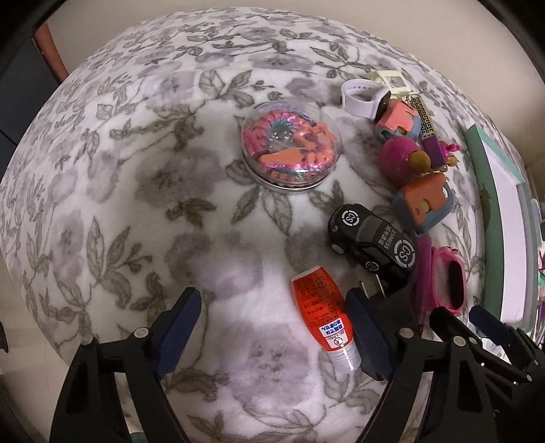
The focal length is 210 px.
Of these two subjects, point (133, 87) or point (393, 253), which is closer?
point (393, 253)

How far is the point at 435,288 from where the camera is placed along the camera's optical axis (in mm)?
124

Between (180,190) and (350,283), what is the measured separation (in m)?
0.140

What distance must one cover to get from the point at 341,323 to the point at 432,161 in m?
0.146

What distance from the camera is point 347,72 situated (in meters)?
0.192

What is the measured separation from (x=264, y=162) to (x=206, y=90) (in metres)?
0.132

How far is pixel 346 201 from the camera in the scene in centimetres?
14.9

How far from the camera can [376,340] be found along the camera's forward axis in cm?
7.1

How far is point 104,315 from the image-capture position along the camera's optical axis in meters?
0.117

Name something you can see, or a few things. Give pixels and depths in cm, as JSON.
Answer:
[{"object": "orange glue bottle", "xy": [324, 310], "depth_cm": 11.1}, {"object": "black toy car", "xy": [371, 239], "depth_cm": 11.9}]

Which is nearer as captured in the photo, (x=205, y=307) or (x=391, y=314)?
(x=391, y=314)

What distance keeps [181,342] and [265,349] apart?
6.2 cm

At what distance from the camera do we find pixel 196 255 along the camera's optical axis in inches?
5.26

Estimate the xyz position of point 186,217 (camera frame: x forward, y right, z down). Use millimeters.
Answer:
(139, -60, -12)

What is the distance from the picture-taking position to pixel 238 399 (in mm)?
111

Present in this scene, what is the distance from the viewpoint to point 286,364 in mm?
120

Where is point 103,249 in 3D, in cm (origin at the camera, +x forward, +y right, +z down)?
(12.9, -13.6, 1.2)

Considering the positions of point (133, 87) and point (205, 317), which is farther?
point (133, 87)
